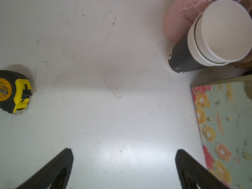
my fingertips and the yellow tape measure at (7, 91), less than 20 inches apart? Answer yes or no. yes
